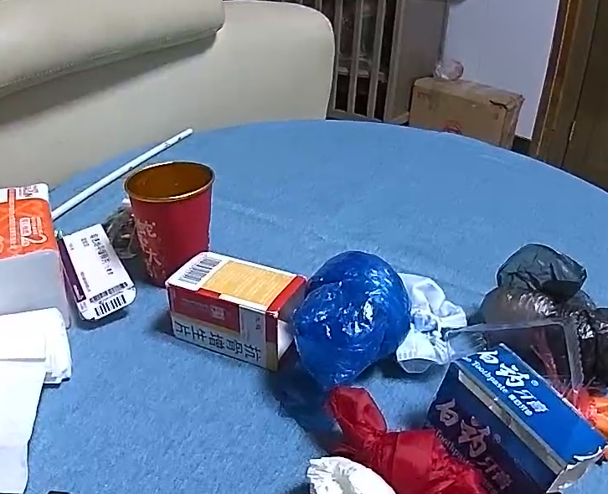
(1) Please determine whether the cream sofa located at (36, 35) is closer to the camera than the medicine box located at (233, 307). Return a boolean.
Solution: false
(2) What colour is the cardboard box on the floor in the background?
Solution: Brown
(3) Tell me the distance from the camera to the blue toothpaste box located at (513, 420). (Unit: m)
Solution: 0.231
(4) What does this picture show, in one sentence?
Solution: It shows a cluttered blue-covered table with a paper cup, boxes, tissues and knotted plastic bags, with a cream seat behind it.
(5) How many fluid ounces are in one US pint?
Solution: One US pint contains 16 US fluid ounces.
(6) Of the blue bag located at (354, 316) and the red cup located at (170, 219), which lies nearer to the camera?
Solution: blue bag
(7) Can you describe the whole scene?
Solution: A round table with a blue covering holds a red paper cup, several printed boxes, white tissues and bundled plastic bags in blue, red and black. A cream padded seat stands behind the table. Further back, a cardboard box sits on the floor near a wooden door frame.
